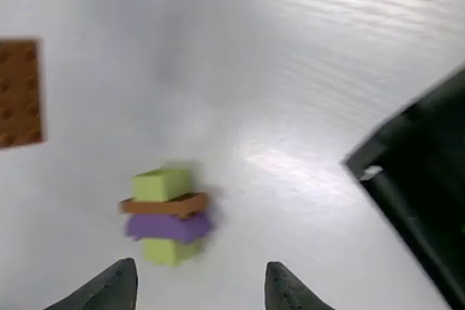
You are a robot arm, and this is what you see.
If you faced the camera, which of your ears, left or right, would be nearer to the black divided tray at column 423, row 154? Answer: left
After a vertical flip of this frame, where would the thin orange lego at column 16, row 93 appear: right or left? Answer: left
